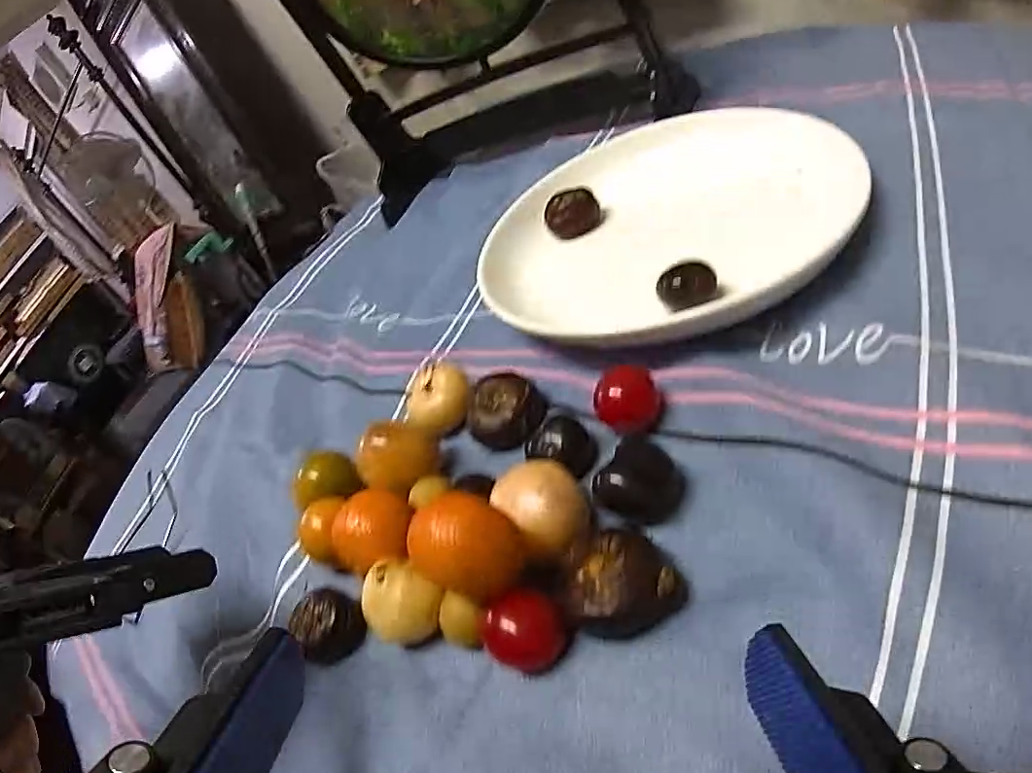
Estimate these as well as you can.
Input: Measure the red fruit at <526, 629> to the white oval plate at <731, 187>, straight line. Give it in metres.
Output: Measured in 3D, the distance from the red fruit to the white oval plate is 0.320 meters.
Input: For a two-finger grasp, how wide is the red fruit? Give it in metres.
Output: From the image, the width of the red fruit is estimated at 0.032 meters.
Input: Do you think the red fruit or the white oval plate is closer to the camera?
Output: Of the red fruit and the white oval plate, the one in front from the camera's view is the red fruit.
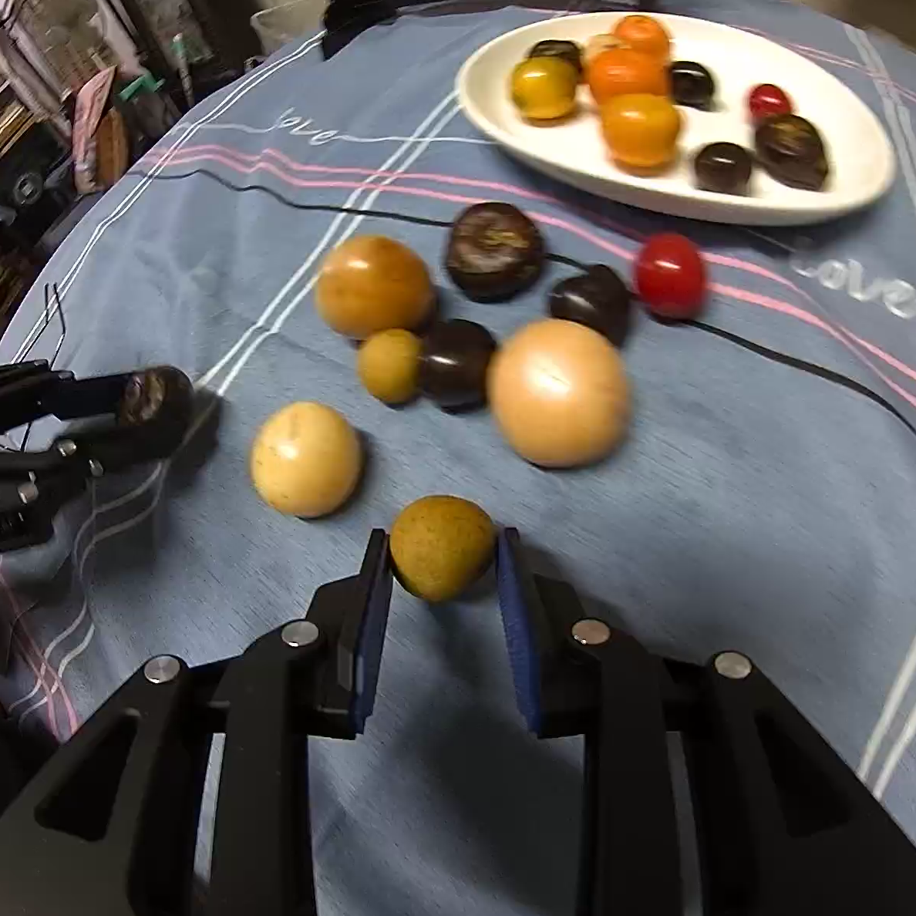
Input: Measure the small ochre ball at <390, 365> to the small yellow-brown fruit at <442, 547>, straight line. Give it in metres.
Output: Measured in 3D, the distance from the small ochre ball to the small yellow-brown fruit at <442, 547> is 0.073 meters.
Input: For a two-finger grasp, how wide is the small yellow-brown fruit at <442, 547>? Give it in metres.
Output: From the image, the width of the small yellow-brown fruit at <442, 547> is estimated at 0.028 meters.
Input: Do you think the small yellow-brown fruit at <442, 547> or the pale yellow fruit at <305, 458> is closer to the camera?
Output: Of the small yellow-brown fruit at <442, 547> and the pale yellow fruit at <305, 458>, the one in front from the camera's view is the small yellow-brown fruit.
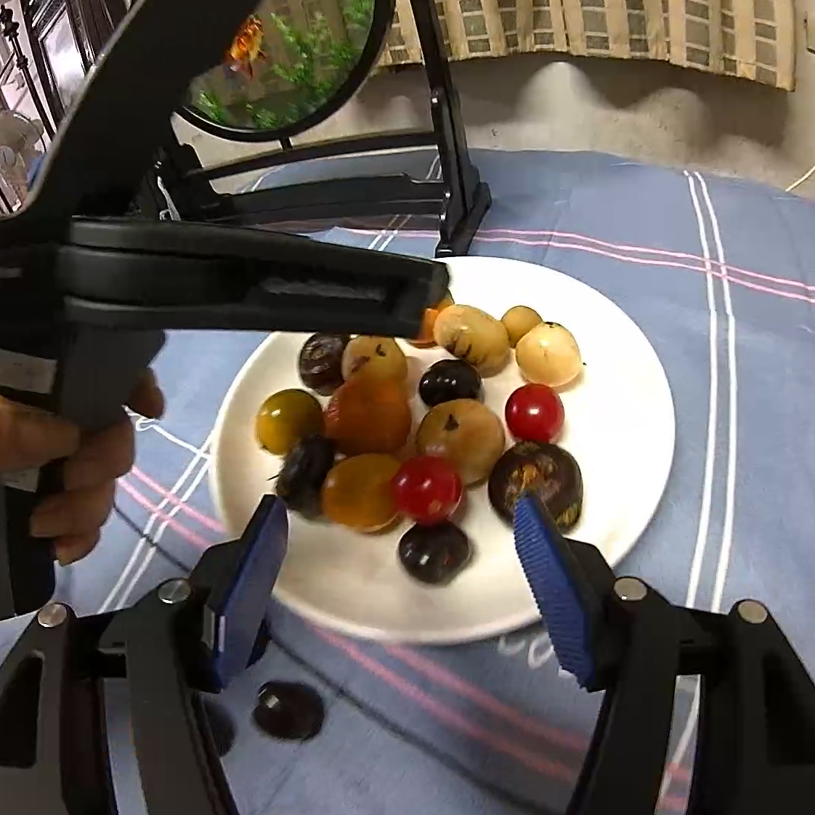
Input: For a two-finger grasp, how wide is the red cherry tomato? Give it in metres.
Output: From the image, the width of the red cherry tomato is estimated at 0.030 meters.
